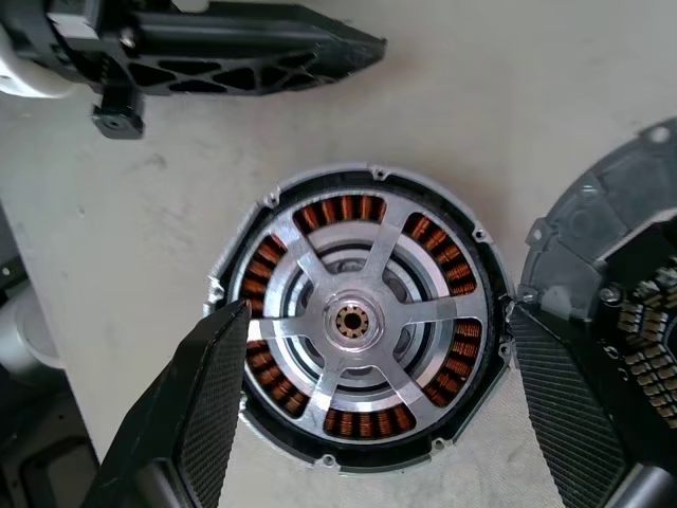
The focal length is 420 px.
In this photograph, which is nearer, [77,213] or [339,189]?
[339,189]

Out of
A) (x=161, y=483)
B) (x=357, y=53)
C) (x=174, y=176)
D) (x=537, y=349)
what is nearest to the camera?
(x=161, y=483)

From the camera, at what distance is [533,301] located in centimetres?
9.8

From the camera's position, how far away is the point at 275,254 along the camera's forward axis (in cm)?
12.1

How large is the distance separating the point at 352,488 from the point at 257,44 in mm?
146

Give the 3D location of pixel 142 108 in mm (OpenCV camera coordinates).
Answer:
(-59, -45, 129)

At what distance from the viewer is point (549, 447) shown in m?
0.083

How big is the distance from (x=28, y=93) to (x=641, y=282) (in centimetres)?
17.6

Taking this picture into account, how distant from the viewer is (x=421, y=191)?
115 millimetres

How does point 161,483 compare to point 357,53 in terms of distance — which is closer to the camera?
point 161,483

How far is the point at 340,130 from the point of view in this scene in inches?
6.03

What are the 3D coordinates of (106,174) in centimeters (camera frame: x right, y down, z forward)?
(-10.0, -3.5, 18.3)

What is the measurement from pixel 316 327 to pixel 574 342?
0.064 meters

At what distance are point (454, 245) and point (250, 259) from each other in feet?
0.188

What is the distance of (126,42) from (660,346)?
0.152m

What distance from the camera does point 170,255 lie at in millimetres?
173

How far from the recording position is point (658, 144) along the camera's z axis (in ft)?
0.263

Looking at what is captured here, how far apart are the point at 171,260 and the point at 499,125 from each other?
13.6 cm

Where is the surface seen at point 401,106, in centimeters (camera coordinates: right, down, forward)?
(2.5, -5.3, 14.9)

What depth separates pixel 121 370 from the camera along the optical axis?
17.6 cm

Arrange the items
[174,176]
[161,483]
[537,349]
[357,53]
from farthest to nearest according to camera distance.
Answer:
[174,176]
[357,53]
[537,349]
[161,483]

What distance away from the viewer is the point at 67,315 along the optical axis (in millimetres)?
184

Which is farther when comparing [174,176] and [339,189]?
[174,176]
